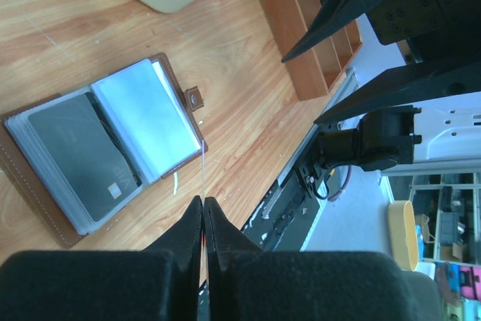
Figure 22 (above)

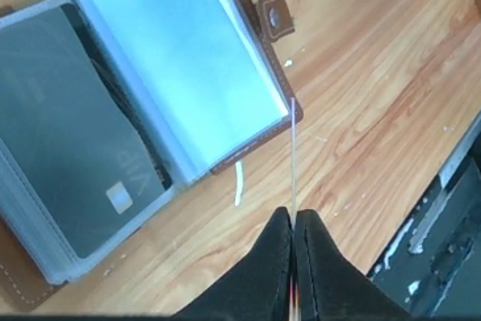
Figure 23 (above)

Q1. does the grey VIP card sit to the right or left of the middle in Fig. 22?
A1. left

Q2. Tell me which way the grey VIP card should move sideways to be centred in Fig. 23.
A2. right

